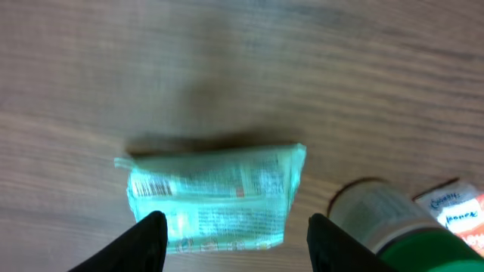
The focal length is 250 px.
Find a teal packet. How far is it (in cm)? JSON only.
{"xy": [222, 192], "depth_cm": 15.6}
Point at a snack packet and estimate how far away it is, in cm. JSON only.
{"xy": [452, 201], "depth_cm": 20.1}
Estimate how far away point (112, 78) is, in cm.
15.8
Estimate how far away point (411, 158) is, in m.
0.198
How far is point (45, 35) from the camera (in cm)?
14.7
